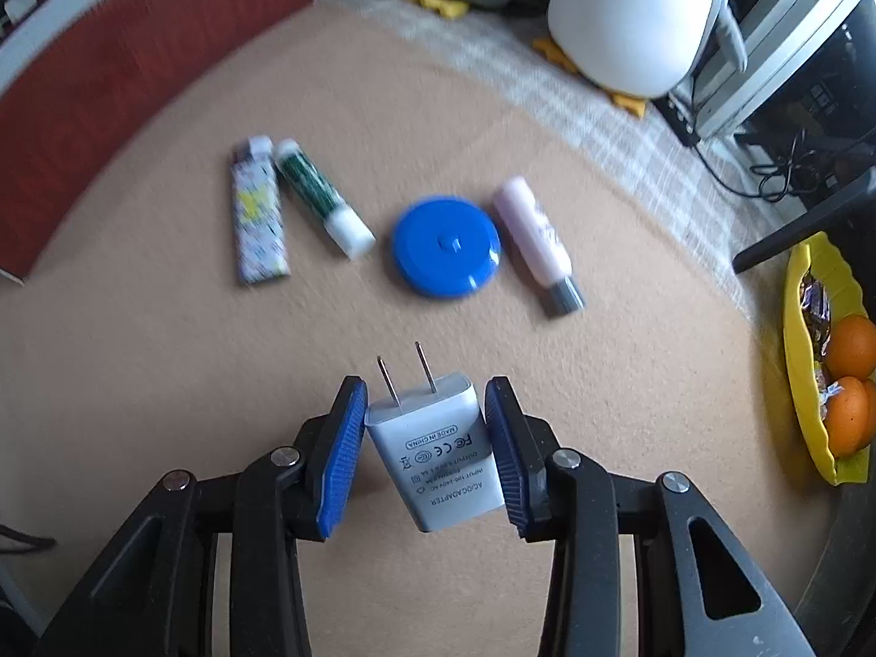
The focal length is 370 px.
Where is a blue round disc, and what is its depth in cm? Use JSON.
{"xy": [444, 242], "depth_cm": 17.2}
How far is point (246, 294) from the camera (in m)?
0.17
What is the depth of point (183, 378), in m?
0.15
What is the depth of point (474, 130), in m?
0.21
